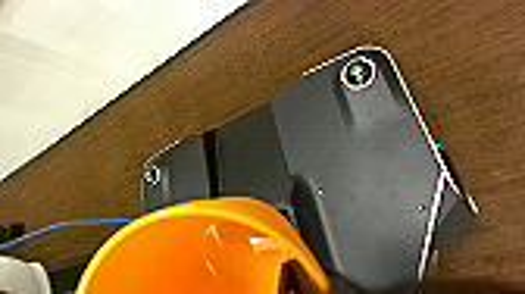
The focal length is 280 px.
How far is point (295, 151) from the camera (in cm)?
51.3
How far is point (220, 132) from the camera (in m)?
0.71
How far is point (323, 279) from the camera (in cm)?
10.1
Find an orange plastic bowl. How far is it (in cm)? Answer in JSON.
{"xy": [207, 251], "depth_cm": 15.5}
